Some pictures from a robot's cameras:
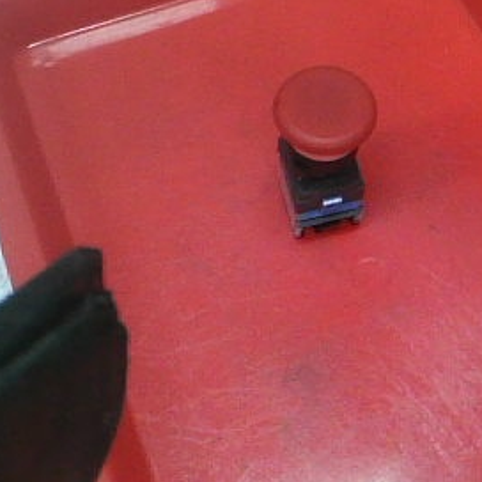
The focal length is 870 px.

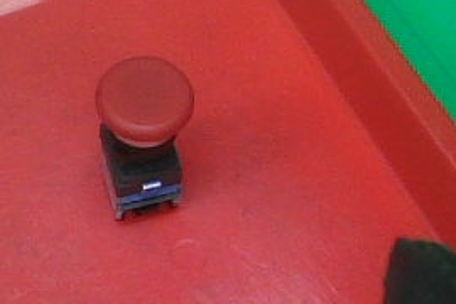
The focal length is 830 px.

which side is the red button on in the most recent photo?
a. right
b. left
b
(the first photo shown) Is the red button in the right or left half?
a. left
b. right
b
